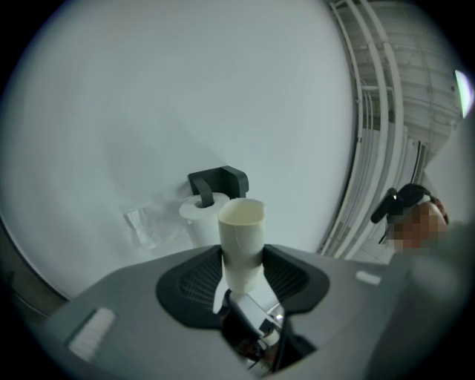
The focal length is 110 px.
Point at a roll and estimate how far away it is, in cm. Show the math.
Pixel: (241, 276)
Edge pixels: (221, 246), (263, 246)
Size in the image = 263 − 221 = 42 px
Real size ≈ 3.2 cm
Depth = focal length × real size ÷ size in the image = 110 × 3.2 ÷ 42 = 8.4 cm
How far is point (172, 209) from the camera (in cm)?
23.4
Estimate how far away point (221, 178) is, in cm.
26.2
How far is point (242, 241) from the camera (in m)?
0.07
